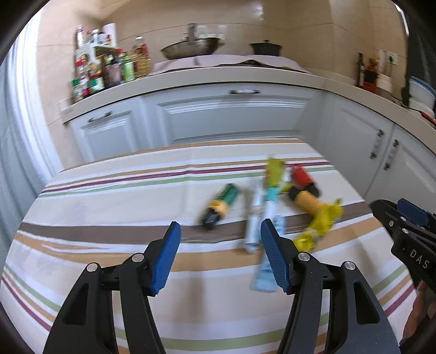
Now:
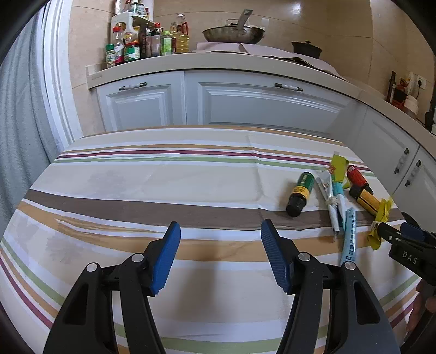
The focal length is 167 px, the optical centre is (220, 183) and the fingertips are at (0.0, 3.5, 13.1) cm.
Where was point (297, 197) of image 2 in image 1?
[208, 211]
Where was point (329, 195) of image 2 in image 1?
[254, 203]
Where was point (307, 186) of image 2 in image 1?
[226, 198]
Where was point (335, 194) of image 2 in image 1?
[265, 201]
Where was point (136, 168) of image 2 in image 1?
[95, 197]
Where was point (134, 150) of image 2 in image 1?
[95, 182]
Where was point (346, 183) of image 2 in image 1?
[285, 187]
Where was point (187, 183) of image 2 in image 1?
[127, 207]
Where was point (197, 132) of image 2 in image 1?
[146, 157]
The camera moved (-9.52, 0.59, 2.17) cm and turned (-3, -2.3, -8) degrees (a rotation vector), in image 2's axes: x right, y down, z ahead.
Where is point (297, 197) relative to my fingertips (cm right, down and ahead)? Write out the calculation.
In image 1: (208, 211)
Lens distortion: too large to triangulate
Depth ≈ 17.8 cm
Right of the camera ≈ 8.9 cm
Down from the camera ≈ 1.6 cm
From the fingertips = (right, down, depth) - fingertips = (8.9, 1.6, 17.8) - (0.0, 3.5, 13.1) = (8.9, -1.9, 4.7) cm
Is that point where the fingertips would close? no
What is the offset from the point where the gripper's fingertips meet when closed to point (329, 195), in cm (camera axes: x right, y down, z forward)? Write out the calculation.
In image 1: (254, 203)
Lens distortion: too large to triangulate
Depth ≈ 18.5 cm
Right of the camera ≈ 14.3 cm
Down from the camera ≈ 1.6 cm
From the fingertips = (right, down, depth) - fingertips = (14.3, 1.6, 18.5) - (0.0, 3.5, 13.1) = (14.3, -1.9, 5.4) cm
Is that point where the fingertips would close? no
